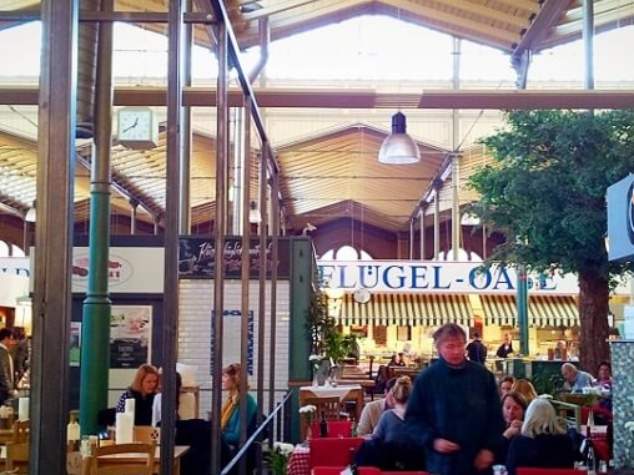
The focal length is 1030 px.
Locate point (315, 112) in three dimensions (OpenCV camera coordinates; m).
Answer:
(-0.04, -2.72, 22.38)

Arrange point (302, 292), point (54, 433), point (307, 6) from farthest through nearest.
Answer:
point (307, 6)
point (302, 292)
point (54, 433)

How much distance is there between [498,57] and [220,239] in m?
13.8

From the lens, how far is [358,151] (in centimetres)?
2534

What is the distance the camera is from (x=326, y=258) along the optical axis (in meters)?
27.5

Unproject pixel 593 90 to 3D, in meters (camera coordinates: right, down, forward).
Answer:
(3.24, -1.73, 12.04)

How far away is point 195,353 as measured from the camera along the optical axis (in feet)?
41.6

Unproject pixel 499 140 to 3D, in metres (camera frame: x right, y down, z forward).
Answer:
(3.02, -1.61, 16.95)

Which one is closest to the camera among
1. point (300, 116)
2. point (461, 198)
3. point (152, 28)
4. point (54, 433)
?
point (54, 433)

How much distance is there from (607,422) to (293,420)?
388 cm

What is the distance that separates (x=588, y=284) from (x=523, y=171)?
223 centimetres

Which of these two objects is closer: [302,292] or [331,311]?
[302,292]

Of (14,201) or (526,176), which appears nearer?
(526,176)

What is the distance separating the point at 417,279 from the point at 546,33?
10.3 metres

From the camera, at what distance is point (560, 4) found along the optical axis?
49.8ft

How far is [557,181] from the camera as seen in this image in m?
16.3

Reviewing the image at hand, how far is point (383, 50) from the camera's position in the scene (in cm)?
1813

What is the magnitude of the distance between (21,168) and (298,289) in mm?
16666

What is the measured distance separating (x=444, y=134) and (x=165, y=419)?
19.4 meters

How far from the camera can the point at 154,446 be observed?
653cm

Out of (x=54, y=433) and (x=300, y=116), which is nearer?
(x=54, y=433)

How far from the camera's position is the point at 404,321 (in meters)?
26.4

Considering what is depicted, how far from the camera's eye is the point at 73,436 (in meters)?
7.58
